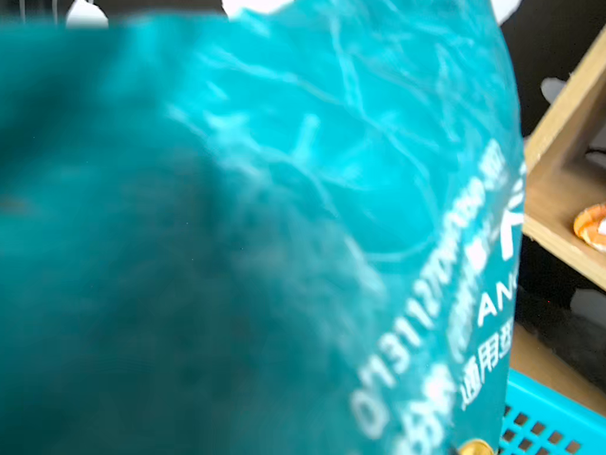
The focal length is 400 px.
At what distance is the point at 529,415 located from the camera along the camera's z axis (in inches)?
9.89

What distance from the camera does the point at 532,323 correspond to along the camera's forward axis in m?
0.492

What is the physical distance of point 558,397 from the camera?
0.252 m

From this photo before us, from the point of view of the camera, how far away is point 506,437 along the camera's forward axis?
26.4cm

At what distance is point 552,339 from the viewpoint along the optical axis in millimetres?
482

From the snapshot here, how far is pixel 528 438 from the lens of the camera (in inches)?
10.17

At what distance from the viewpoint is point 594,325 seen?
53.7 centimetres

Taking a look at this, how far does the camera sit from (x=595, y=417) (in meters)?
0.250
